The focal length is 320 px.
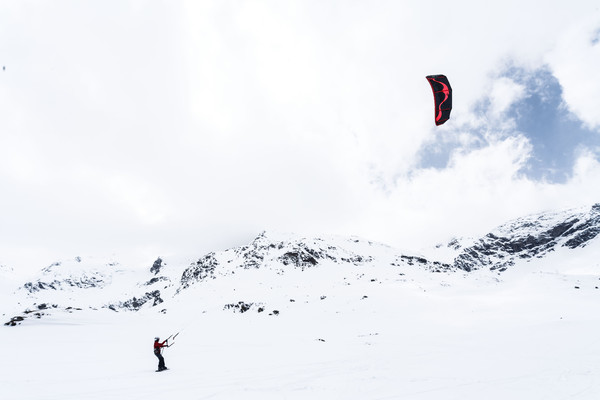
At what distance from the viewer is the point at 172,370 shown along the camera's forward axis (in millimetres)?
12570

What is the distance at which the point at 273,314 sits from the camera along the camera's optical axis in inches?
1374

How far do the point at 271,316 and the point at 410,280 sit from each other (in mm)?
21137

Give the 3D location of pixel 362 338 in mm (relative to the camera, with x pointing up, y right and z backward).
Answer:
(-8711, 3931, -19922)

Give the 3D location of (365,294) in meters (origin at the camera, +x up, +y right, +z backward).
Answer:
(-10.49, 7.27, -35.16)

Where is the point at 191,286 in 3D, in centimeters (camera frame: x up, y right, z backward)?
(-1990, -2496, -7288)

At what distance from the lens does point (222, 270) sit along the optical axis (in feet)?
258

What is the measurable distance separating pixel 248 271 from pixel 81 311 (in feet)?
149

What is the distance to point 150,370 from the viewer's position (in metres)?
12.8

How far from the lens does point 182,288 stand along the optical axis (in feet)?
255

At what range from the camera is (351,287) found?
41594mm

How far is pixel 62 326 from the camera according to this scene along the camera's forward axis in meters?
24.2

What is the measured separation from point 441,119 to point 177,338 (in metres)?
23.1

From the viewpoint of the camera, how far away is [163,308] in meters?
55.0

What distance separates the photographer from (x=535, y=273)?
36.8m

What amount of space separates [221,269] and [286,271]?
55.4 ft
